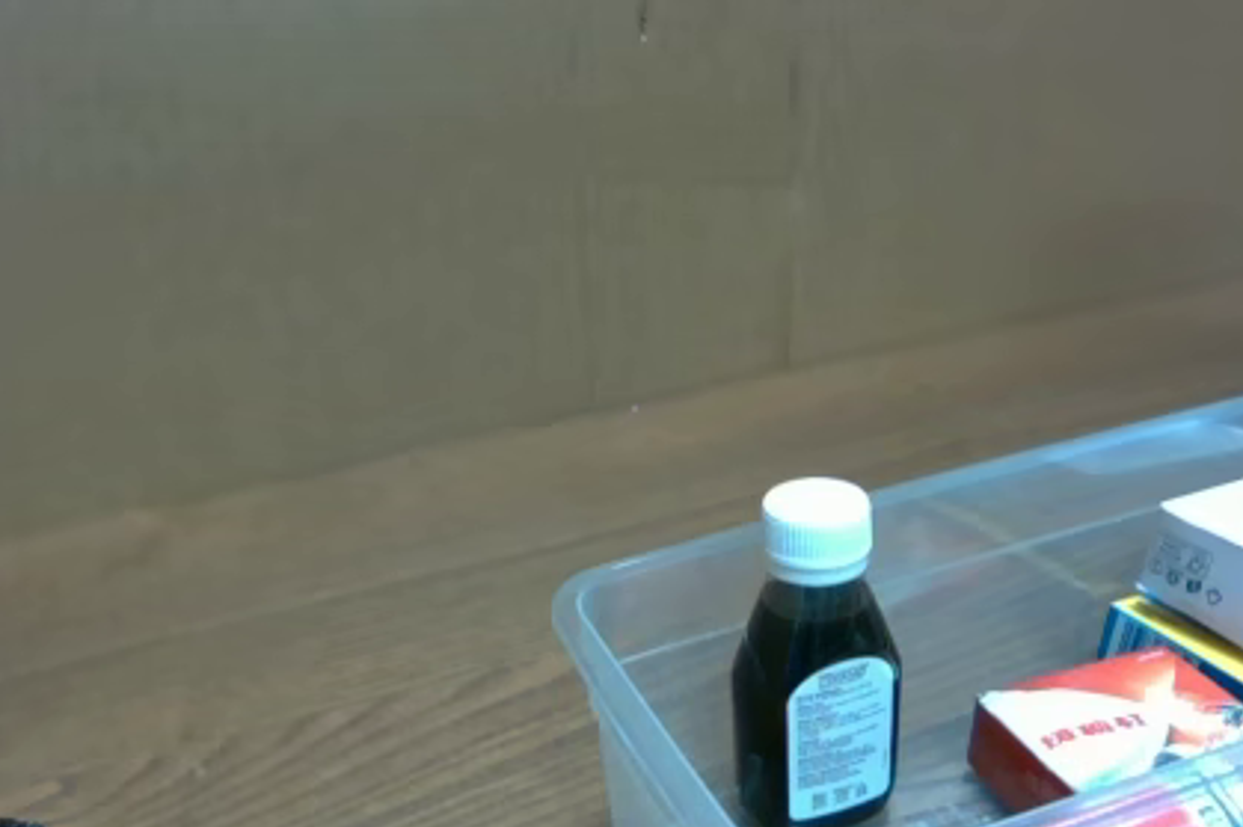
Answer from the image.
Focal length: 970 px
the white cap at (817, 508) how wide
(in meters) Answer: Approx. 0.028 meters.
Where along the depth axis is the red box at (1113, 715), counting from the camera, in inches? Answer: Approx. 11.7 inches.
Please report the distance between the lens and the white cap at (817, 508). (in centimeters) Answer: Approx. 26.9 centimeters.
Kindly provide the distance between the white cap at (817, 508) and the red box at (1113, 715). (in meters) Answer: Approx. 0.124 meters.
